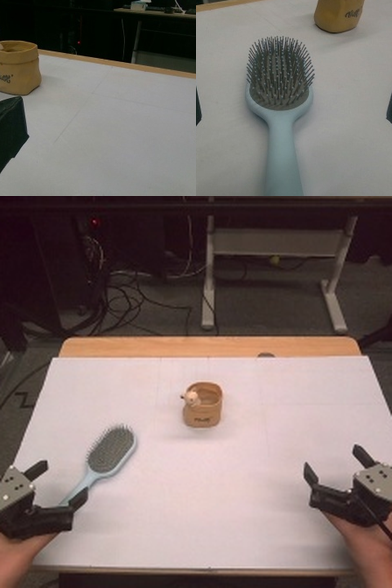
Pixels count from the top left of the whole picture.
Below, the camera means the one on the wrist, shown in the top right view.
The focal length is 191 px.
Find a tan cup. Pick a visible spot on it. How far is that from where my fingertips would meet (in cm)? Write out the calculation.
Where the fingertips would meet: at (293, 84), depth ≈ 10.8 cm
Tan cup: at (339, 9), depth ≈ 30.4 cm
Ahead = object depth - fingertip depth = 30.4 - 10.8 = 19.6 cm
Right of the fingertips ≈ 8.3 cm
Down from the fingertips ≈ -13.0 cm
Straight-line distance = sqrt(ahead^2 + right^2 + down^2) = sqrt(19.6^2 + 8.3^2 + (-13.0)^2) = 24.9 cm
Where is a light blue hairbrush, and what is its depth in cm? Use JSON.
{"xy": [282, 110], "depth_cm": 17.6}
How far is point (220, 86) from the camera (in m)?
0.227
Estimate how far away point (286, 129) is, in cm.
16.2
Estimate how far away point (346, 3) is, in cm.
29.8
